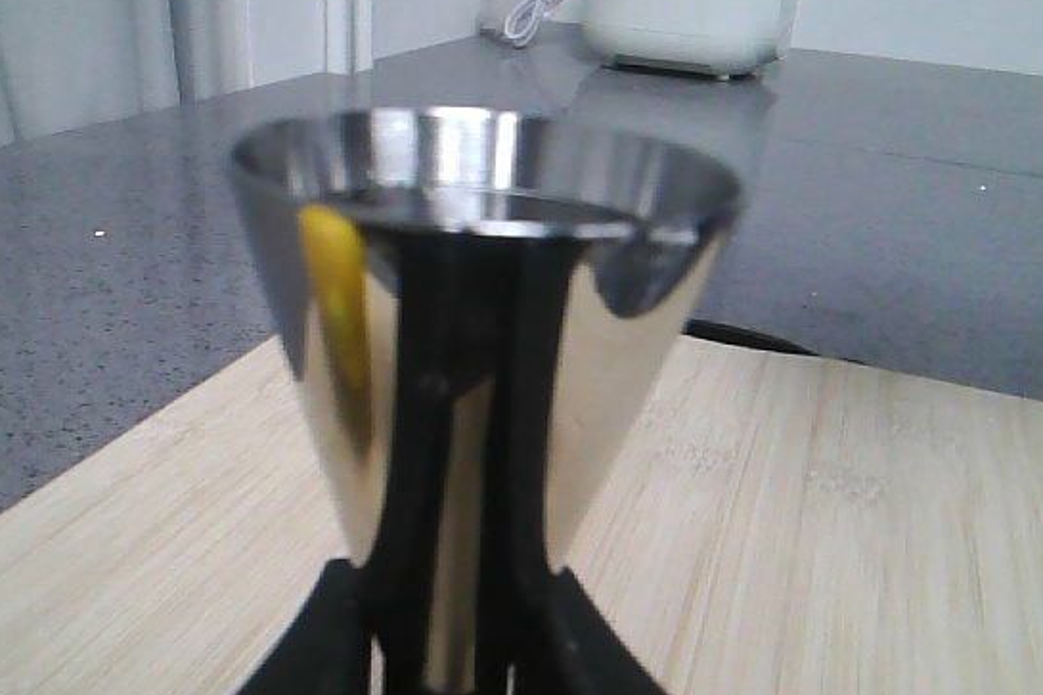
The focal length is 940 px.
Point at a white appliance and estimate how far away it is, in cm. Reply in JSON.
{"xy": [686, 6], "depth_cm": 92.7}
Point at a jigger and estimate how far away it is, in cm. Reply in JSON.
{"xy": [485, 276], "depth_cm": 7.3}
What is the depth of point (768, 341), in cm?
36.2
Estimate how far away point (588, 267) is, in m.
0.074
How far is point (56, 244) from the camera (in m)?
0.449
